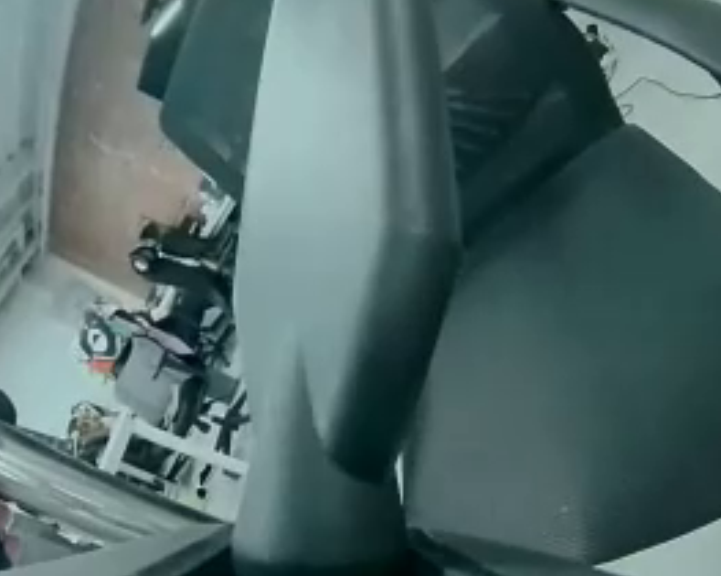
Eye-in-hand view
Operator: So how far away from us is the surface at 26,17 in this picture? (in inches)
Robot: About 99 in.
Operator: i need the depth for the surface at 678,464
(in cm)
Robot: About 29 cm.
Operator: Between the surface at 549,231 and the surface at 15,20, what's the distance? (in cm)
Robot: ~407 cm
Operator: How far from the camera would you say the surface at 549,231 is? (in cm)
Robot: Roughly 54 cm.
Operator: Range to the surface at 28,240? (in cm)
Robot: Somewhere near 456 cm.
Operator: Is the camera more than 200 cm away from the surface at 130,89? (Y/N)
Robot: Y
